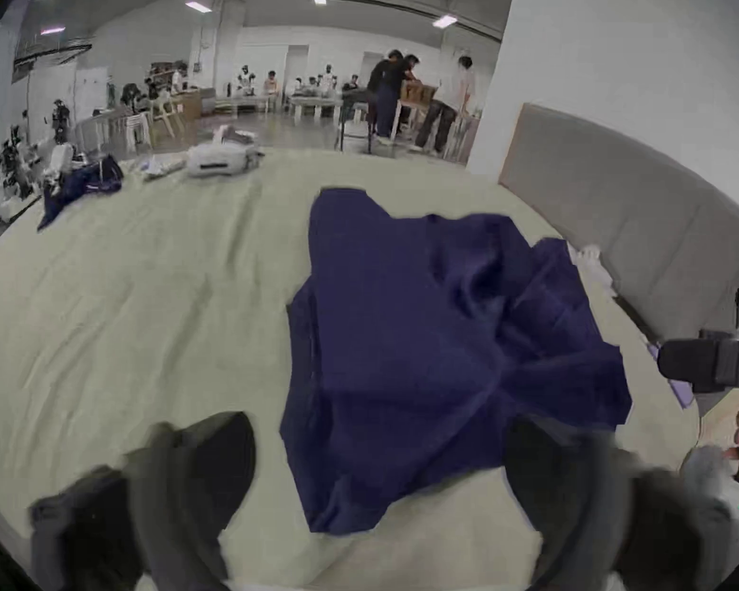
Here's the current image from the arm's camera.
Of the point at [234, 326] and the point at [594, 156], the shallower in depth is the point at [234, 326].
Of the point at [546, 220] and the point at [176, 243], the shallower in depth is the point at [176, 243].
Of the point at [173, 126] and the point at [298, 258], the shallower in depth is the point at [298, 258].
In camera coordinates, the point at [257, 197] has a depth of 479 millimetres.
distance from the point at [298, 258] to the point at [257, 197] is roughly 227 millimetres
